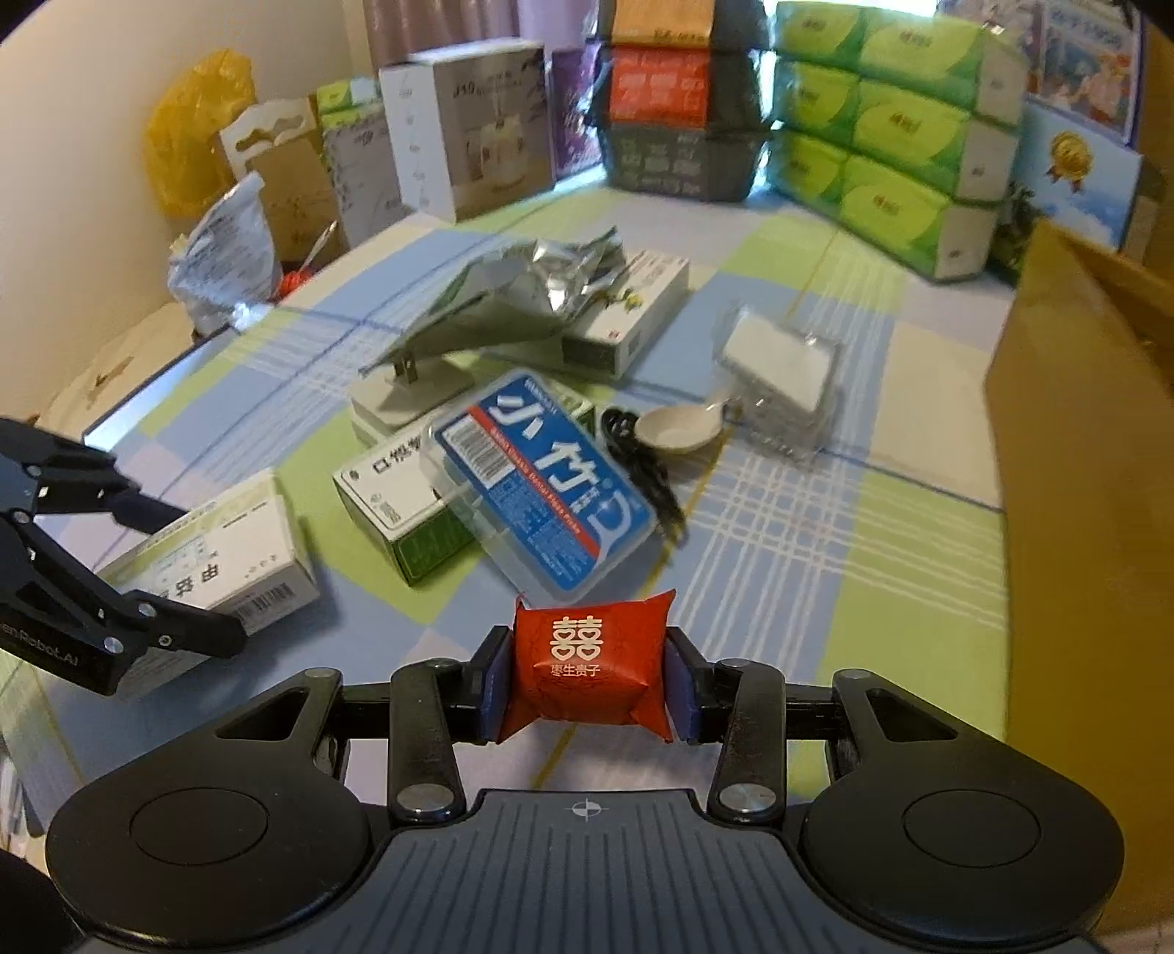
Input: What's your best estimate of how long the blue label is? Roughly is fine.
Output: 0.07 metres.
Input: Between the small red candy packet at (588, 664) and the blue label at (564, 501), how far is it? Roughly is fine.
Output: 0.09 metres.
Input: Let me know the depth of the cardboard box at (467, 111). Roughly is fine.
Output: 0.42 metres.
Input: Now determine: the blue label or the small red candy packet, which is farther from the camera?
Output: The blue label.
